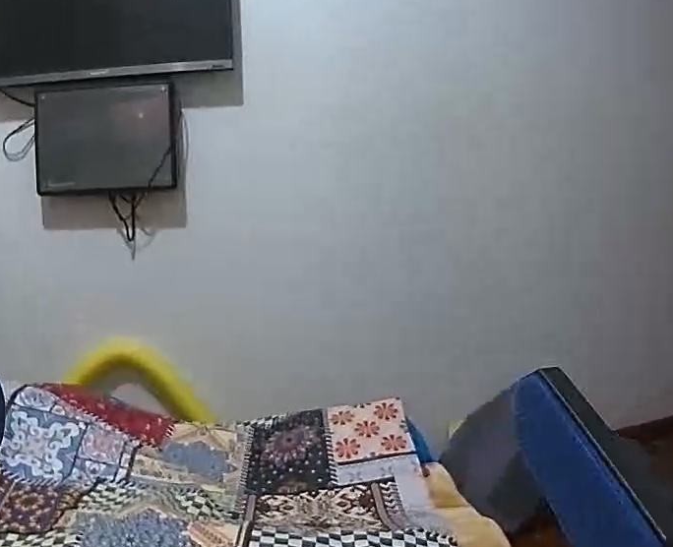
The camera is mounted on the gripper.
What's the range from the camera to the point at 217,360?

1.69 metres

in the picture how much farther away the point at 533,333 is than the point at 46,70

0.39 metres

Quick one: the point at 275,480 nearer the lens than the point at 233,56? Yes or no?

Yes

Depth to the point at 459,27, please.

1.66 metres

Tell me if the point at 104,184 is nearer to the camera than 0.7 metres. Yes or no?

No

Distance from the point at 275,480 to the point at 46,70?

1.22 metres

